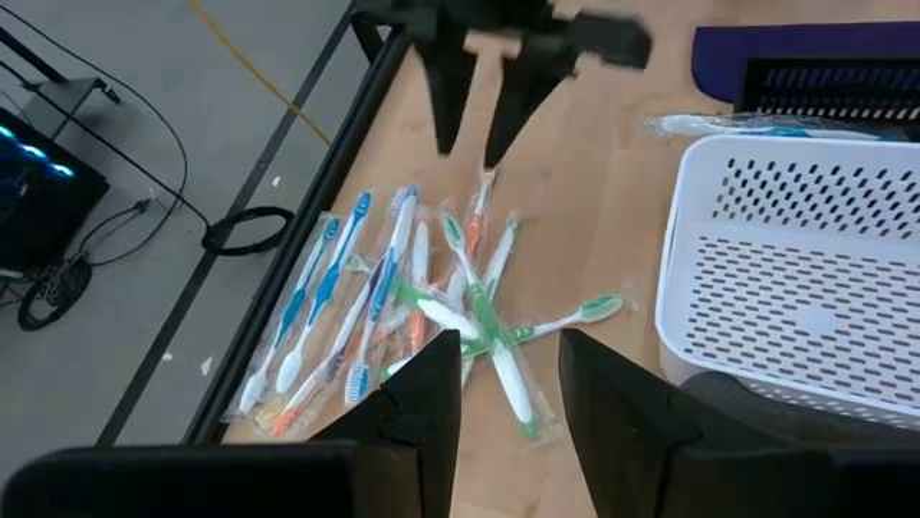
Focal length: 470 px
The blue-and-white toothbrush at [407, 196], left of the hand or right of it?
=> Left
Does the TCP fall short of the blue-and-white toothbrush at [407, 196] after 60 cm along its heading?
=> No
